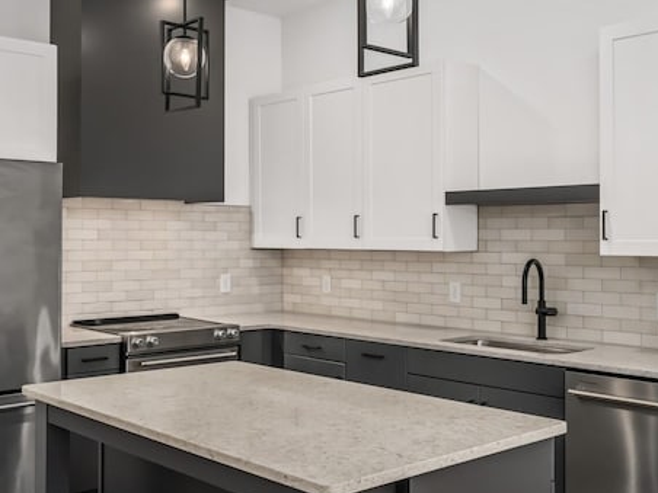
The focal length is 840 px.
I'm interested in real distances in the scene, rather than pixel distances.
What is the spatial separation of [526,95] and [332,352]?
174 cm

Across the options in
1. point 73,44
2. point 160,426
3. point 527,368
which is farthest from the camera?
point 73,44

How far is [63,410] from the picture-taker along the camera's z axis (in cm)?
267

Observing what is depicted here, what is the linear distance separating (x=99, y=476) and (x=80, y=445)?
4.37 ft

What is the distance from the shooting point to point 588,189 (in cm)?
378

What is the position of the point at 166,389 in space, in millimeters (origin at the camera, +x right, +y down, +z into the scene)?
(-544, 478, 2772)

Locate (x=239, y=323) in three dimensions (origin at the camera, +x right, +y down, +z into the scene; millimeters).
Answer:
(-533, 459, 4947)

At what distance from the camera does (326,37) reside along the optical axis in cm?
543

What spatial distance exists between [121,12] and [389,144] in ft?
5.44

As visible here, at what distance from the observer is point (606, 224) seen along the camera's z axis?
12.2 feet

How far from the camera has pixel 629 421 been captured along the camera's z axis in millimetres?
3435

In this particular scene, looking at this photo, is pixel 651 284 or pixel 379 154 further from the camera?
pixel 379 154

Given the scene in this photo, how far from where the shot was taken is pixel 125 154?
4.63 meters

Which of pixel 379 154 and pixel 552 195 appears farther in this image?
pixel 379 154

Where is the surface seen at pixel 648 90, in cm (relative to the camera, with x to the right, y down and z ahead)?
(134, -66, 358)

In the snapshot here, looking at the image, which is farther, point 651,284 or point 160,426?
point 651,284

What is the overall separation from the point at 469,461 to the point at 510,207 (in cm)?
268

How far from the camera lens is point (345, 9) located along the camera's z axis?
17.3 ft

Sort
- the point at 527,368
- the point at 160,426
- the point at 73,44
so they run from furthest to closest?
the point at 73,44 > the point at 527,368 > the point at 160,426

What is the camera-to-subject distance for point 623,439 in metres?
3.45

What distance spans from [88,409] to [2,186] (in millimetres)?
1784

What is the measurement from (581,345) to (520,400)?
1.67ft

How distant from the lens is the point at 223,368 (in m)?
3.24
